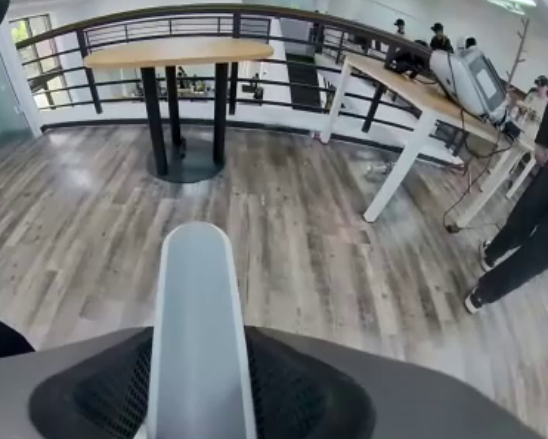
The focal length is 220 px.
Need to know if the surface at (18, 68) is further from the camera than the surface at (84, 328). yep
Need to know if the surface at (228, 167) is further from the camera than the surface at (355, 346). yep
Need to know if the surface at (37, 272) is further from the camera than the surface at (408, 169). nope
Distance of the surface at (384, 120) from the lens? 2239mm
I'd like to know the distance between the surface at (355, 346) and the surface at (408, 169). 848mm
